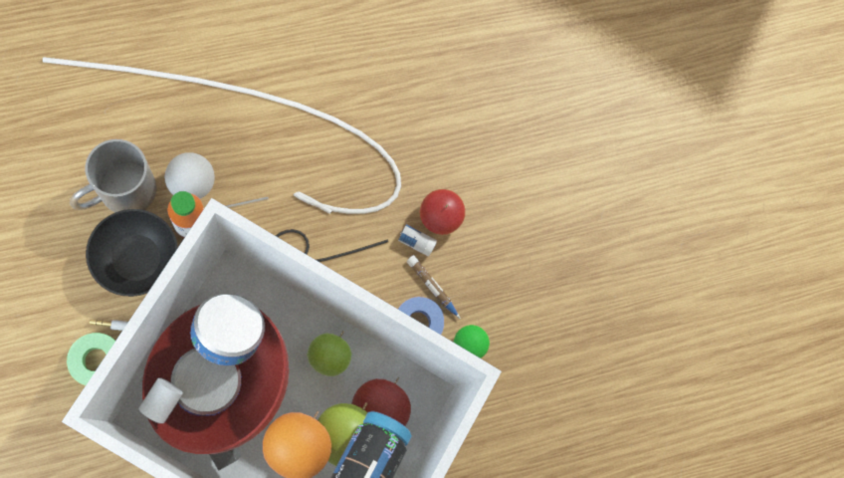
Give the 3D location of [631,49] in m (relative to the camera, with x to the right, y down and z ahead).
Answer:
(0.329, -0.298, 1.493)

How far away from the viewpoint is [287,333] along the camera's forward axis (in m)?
1.320

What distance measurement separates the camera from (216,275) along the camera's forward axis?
1322mm

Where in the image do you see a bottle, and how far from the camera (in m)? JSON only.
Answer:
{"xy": [184, 211], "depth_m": 1.213}

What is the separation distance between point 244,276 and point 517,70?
1.699 ft

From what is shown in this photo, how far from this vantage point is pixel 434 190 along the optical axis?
4.459 feet

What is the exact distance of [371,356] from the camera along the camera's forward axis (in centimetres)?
133.0

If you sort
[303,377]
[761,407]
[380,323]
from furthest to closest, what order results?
1. [761,407]
2. [303,377]
3. [380,323]

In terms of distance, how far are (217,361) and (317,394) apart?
205mm

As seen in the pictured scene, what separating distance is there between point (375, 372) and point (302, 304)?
14.1cm

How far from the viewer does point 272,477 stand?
1276 mm

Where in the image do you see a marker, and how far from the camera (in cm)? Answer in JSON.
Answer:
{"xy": [432, 285], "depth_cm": 135.3}

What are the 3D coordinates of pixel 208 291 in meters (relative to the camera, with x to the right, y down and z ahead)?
(-0.295, 0.072, 1.316)

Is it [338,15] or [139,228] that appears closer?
[139,228]

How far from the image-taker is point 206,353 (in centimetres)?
113.5

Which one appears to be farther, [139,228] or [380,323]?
[139,228]

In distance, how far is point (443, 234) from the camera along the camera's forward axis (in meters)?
1.356

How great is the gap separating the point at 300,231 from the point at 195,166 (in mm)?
171

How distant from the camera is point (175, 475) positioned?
1054 millimetres
